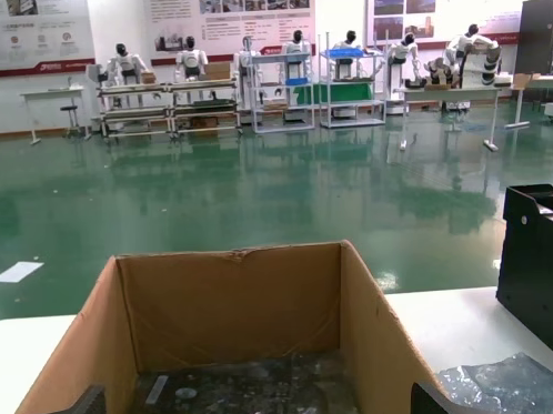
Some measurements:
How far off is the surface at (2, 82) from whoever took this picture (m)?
6.148 meters
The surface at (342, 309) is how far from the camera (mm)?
459 millimeters
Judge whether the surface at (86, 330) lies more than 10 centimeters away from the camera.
Yes
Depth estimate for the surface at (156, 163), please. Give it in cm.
491.6 centimeters
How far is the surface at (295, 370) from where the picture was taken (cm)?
46.4 centimeters
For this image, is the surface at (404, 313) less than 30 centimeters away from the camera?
No
